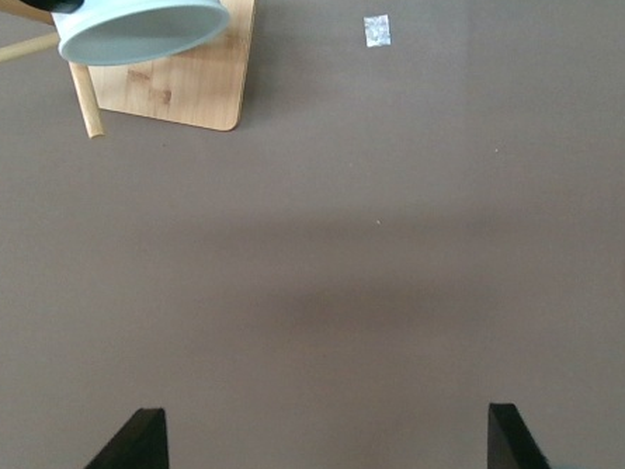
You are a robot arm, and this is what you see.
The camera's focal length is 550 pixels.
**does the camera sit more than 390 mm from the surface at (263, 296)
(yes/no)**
Yes.

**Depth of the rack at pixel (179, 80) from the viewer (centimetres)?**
56.6 cm.

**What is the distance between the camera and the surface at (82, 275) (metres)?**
0.630 m.

